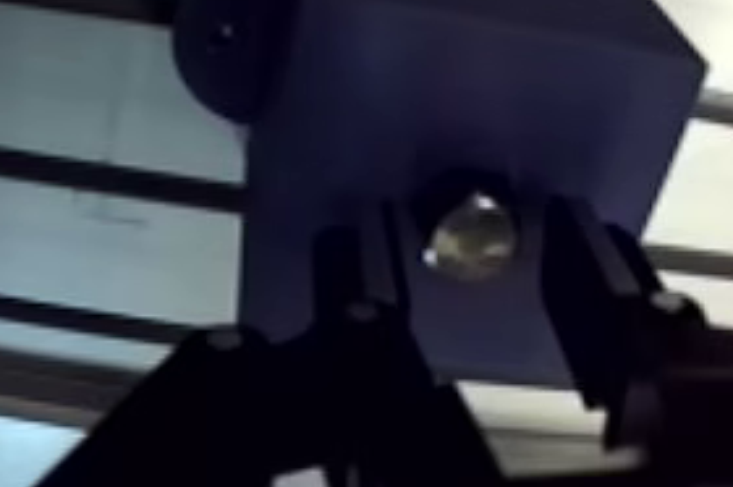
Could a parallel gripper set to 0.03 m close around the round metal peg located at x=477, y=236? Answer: Yes.
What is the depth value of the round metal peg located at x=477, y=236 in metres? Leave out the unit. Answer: 0.173
